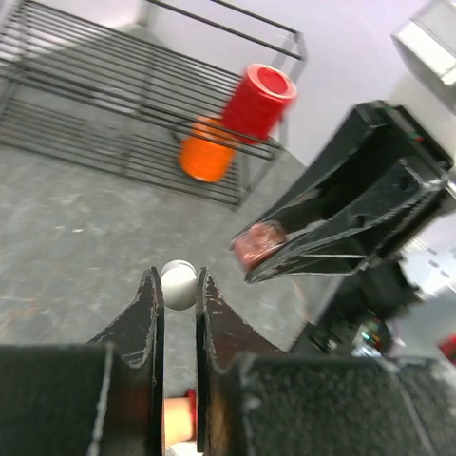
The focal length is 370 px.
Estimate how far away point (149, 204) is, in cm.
62.4
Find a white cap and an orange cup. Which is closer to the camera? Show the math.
White cap: at (179, 283), depth: about 13.7 cm
Orange cup: at (206, 160), depth: about 63.7 cm
Depths: 13.7 < 63.7
Closer: white cap
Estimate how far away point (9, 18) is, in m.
0.62
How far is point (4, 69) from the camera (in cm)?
66.2
